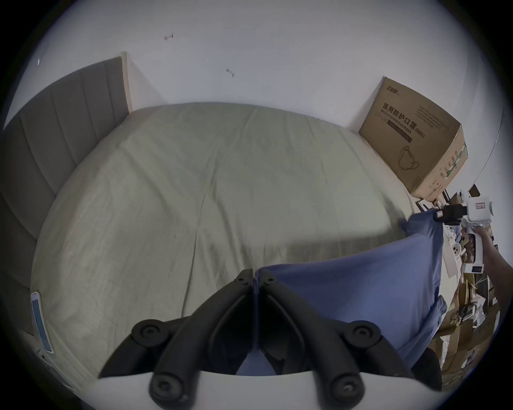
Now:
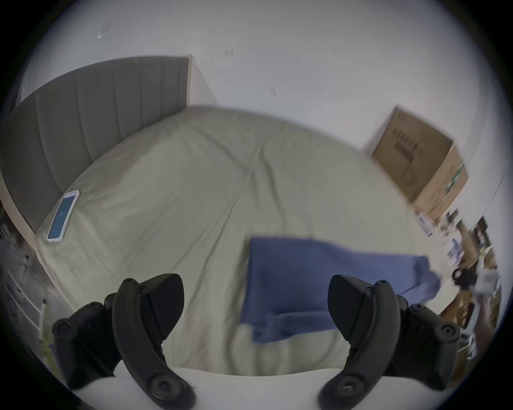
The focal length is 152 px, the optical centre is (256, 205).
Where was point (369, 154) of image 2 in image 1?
[356, 132]
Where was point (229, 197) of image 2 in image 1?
[166, 299]
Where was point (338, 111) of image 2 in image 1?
[316, 84]
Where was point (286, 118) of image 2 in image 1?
[252, 101]
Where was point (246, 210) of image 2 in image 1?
hidden
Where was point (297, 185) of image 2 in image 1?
[270, 237]
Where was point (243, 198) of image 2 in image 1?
[186, 298]
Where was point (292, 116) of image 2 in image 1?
[258, 98]
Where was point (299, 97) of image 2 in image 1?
[264, 72]
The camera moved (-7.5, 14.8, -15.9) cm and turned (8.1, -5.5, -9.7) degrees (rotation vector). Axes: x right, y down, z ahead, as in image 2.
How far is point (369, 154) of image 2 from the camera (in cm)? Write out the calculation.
Same point in image 1: (356, 132)
Lens distortion: too large to triangulate
Depth by eye ≈ 99.0 cm
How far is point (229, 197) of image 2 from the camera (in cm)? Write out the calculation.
Same point in image 1: (166, 299)
Lens distortion: too large to triangulate
Depth by eye ≈ 31.2 cm
